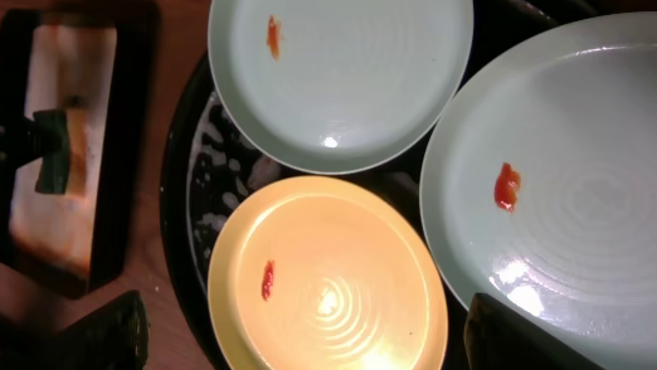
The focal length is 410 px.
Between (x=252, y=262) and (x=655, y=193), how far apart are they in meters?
0.259

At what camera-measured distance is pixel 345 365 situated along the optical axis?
30.2 centimetres

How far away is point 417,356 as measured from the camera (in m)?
0.277

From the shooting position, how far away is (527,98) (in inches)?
9.30

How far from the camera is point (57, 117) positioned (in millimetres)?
373

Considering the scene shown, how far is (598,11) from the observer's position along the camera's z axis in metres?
0.220

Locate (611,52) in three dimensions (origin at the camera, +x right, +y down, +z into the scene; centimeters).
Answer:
(14.4, -6.8, 21.6)

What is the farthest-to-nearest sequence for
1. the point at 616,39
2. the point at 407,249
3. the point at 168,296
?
1. the point at 168,296
2. the point at 407,249
3. the point at 616,39

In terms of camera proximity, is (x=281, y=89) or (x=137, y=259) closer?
(x=281, y=89)

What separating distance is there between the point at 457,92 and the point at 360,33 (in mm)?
78

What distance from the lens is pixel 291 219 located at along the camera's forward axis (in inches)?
12.26

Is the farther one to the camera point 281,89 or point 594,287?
point 281,89

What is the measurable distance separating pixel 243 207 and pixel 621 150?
237 mm

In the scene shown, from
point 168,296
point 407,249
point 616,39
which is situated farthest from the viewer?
point 168,296

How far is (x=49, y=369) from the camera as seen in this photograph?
6.2cm

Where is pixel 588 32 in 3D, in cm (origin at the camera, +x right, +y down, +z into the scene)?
(13.2, -7.8, 21.4)

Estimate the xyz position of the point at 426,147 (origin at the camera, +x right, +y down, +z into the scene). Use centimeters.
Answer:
(6.4, -2.4, 27.2)

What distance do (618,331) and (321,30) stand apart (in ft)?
0.823

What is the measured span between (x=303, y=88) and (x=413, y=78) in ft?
0.255

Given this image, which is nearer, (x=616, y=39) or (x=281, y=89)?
(x=616, y=39)

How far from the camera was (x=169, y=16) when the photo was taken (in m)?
0.354

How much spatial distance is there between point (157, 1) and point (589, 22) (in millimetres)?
333

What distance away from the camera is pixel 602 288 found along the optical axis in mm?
231
